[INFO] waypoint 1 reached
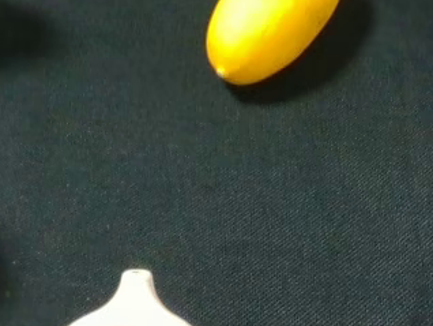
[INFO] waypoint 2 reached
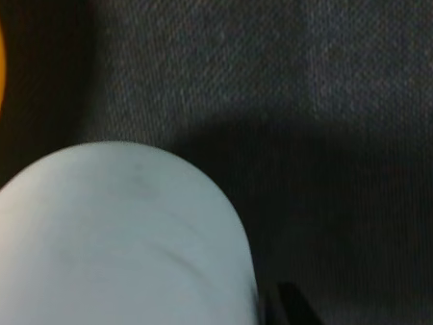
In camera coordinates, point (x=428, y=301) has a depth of 0.221 m.
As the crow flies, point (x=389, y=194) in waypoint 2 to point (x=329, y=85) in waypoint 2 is 0.046 m.
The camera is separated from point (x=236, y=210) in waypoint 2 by 0.211 m.
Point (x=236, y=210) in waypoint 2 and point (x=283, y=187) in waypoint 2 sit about 0.019 m from each other.
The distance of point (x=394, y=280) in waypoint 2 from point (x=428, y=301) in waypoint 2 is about 0.016 m.
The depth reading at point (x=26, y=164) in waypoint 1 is 0.481 m.
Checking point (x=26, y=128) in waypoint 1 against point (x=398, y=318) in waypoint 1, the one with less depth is point (x=398, y=318) in waypoint 1.
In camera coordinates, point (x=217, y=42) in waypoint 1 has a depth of 0.490 m.
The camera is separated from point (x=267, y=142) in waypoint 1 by 0.489 m.
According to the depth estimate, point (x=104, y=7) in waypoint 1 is 0.560 m from the camera.
